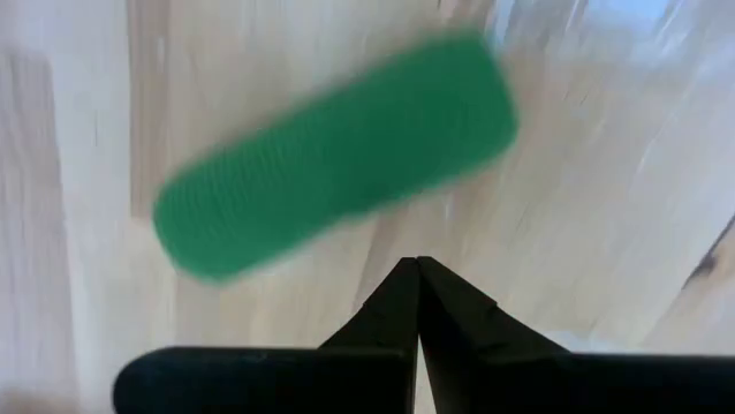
What's the depth of the roll at column 332, row 155 in this frame?
About 10.7 cm.
Compare the depth of the spot at pixel column 166, row 150 and the spot at pixel column 414, row 17; which is closer to the camera?
The spot at pixel column 414, row 17 is closer.
Find which of the spot at pixel column 688, row 276 and the spot at pixel column 635, row 85 lies farther from the camera.
That's the spot at pixel column 688, row 276.
Camera-to-spot at pixel column 434, row 190 range?
It's 14.8 cm away.
